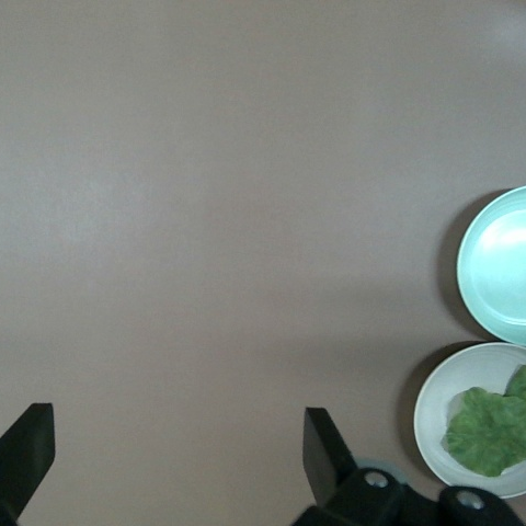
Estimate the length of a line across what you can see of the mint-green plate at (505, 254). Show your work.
Real span: about 17.8 cm
Edges: (505, 193), (505, 340)
Apparent span = 340 - 193 = 147 px
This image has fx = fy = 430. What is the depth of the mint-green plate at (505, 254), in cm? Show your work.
Distance from the camera = focal length * real span / apparent span = 430 * 17.8 / 147 = 52.1 cm
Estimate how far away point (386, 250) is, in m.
0.537
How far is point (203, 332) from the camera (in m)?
0.550
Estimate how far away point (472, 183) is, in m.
0.528
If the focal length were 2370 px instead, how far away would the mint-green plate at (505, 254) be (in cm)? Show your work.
Distance from the camera = focal length * real span / apparent span = 2370 * 17.8 / 147 = 287.0 cm
